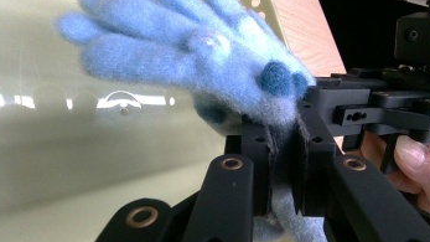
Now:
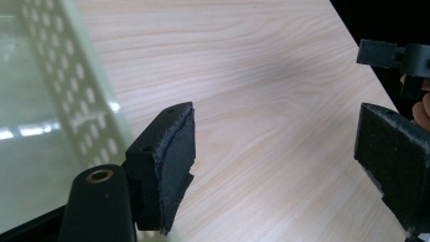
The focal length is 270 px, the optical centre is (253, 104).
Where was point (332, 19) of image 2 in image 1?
[338, 61]
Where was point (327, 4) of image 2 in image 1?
[336, 49]
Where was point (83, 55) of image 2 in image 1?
[276, 23]
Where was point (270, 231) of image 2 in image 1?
hidden
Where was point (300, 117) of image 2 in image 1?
hidden
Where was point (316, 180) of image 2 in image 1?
hidden
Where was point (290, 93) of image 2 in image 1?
hidden
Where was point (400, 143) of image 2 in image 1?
on the gripper
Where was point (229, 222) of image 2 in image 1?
hidden
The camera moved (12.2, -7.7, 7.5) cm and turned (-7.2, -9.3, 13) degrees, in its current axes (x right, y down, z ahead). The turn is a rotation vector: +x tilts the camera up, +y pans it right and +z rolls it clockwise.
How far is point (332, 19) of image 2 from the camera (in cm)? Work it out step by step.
In image 1: (338, 61)
Lens distortion: small
Corrected for the turn = (338, 61) rotated by (7.2, 9.3, -13) degrees = (375, -4)
Disparity in x = 375 - 332 = 43 px
Pixels from centre = 375 - 253 = 122 px
Depth = (focal length * move right - pixels from centre * move ahead) / disparity = (270 * 12.2 - 122 * 7.5) / 43 = (3294 - 915) / 43 = 2379 / 43 = 55.3 cm
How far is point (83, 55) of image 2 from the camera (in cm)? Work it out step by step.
In image 1: (276, 23)
Lens distortion: small
Corrected for the turn = (276, 23) rotated by (7.2, 9.3, -13) degrees = (299, -26)
Disparity in x = 299 - 83 = 216 px
Pixels from centre = 299 - 253 = 46 px
Depth = (focal length * move right - pixels from centre * move ahead) / disparity = (270 * 12.2 - 46 * 7.5) / 216 = (3294 - 345) / 216 = 2949 / 216 = 13.7 cm
